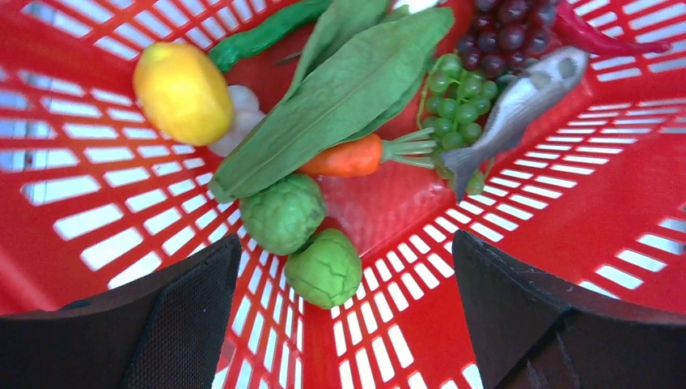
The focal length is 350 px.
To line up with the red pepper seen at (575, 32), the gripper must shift right.
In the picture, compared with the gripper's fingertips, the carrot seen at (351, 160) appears higher.
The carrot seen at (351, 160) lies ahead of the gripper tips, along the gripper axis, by 14.5 centimeters.
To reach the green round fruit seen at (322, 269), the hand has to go left.
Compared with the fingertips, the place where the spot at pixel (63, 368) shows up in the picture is lower.
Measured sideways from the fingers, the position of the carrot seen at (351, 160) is 0.2 centimeters to the right.
